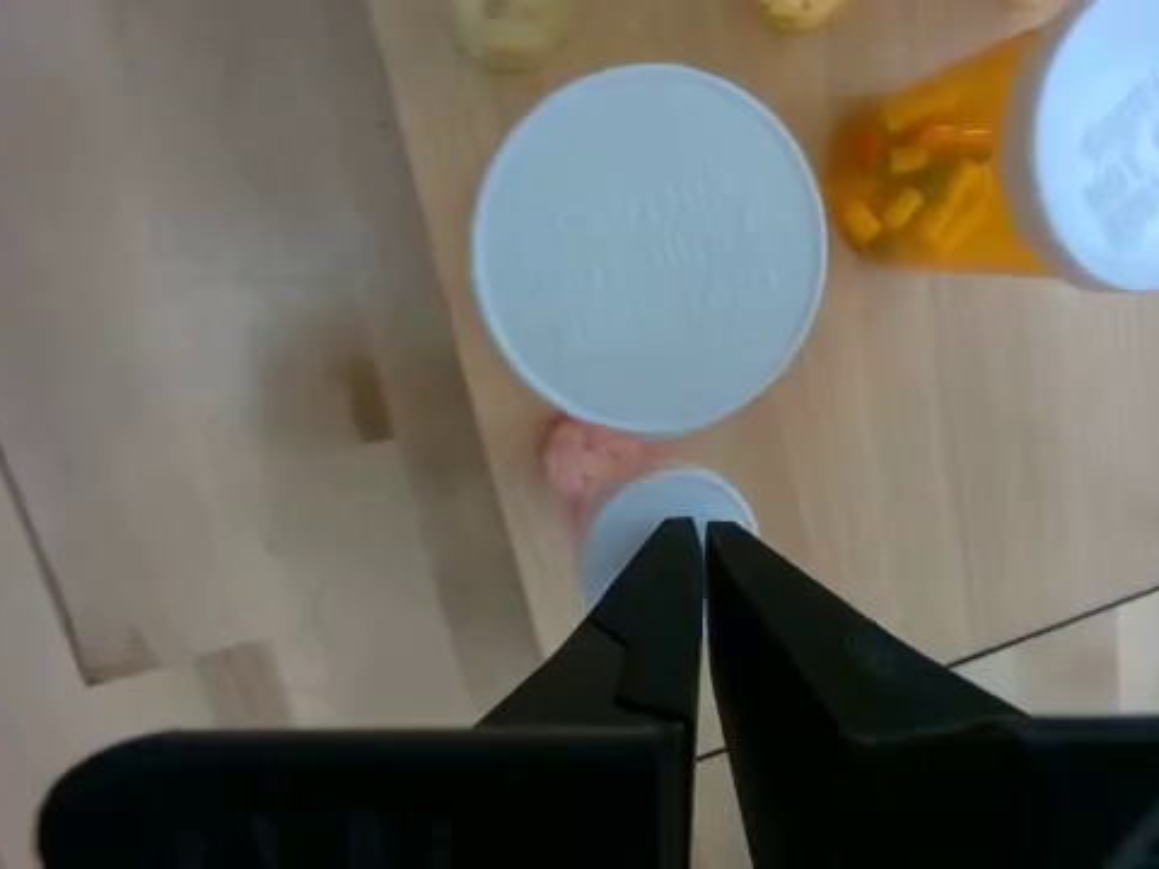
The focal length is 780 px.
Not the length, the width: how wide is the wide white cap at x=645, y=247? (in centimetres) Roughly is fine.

4 centimetres

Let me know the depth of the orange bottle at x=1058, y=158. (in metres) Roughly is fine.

0.11 metres

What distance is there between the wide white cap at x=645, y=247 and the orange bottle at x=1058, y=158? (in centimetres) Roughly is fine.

6 centimetres

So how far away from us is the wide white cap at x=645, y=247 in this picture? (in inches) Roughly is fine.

4 inches

